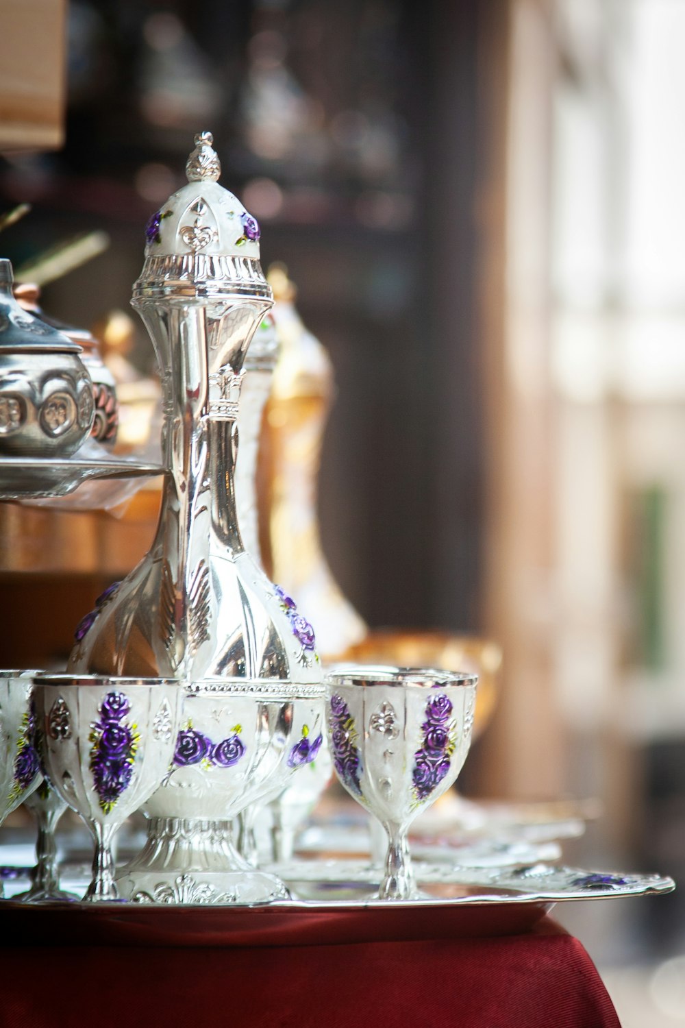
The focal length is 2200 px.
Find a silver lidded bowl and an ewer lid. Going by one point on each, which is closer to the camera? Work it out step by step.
Silver lidded bowl: pixel (88, 360), depth ≈ 98.4 cm
Ewer lid: pixel (201, 238), depth ≈ 84.8 cm
Compare the depths: 84.8 < 98.4
Answer: ewer lid
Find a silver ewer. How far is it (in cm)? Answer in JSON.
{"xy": [201, 445], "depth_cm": 85.7}
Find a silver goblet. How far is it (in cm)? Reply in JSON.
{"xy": [397, 748], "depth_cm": 82.2}
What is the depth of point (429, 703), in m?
0.820
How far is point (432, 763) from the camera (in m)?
0.828
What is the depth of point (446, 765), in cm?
83.3
